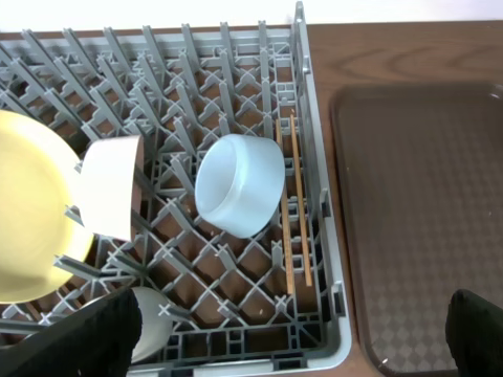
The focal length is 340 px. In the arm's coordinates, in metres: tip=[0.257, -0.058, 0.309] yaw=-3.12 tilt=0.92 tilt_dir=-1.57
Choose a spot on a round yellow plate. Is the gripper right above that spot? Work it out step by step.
Round yellow plate: pixel (15, 176)
Going straight down, the gripper lands at: (276, 346)
Error right in the picture: about -0.272 m
Error up in the picture: about 0.150 m
Picture right, in the arm's axes = (cos(yaw), sin(yaw)) = (cos(-3.12), sin(-3.12)) = (-1.000, -0.022)
Picture up, in the arm's axes = (-sin(yaw), cos(yaw)) = (0.022, -1.000)
Move = error right * picture right + error up * picture up = -0.272 * (-1.000, -0.022) + 0.150 * (0.022, -1.000) = (0.275, -0.144) m
Goal = tip + move = (0.257, -0.058) + (0.275, -0.144) = (0.532, -0.202) m
Distance to move = sqrt(0.275^2 + (-0.144)^2) = 0.310 m
Lined up (within 0.02 m)? 0.310 >= 0.02, so no
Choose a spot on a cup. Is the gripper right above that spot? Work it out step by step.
Cup: pixel (240, 178)
Going straight down, the gripper lands at: (276, 346)
Error right in the picture: about -0.039 m
Error up in the picture: about 0.145 m
Picture right, in the arm's axes = (cos(yaw), sin(yaw)) = (cos(-3.12), sin(-3.12)) = (-1.000, -0.022)
Picture up, in the arm's axes = (-sin(yaw), cos(yaw)) = (0.022, -1.000)
Move = error right * picture right + error up * picture up = -0.039 * (-1.000, -0.022) + 0.145 * (0.022, -1.000) = (0.042, -0.144) m
Goal = tip + move = (0.257, -0.058) + (0.042, -0.144) = (0.299, -0.202) m
Distance to move = sqrt(0.042^2 + (-0.144)^2) = 0.150 m
Lined up (within 0.02 m)? 0.150 >= 0.02, so no
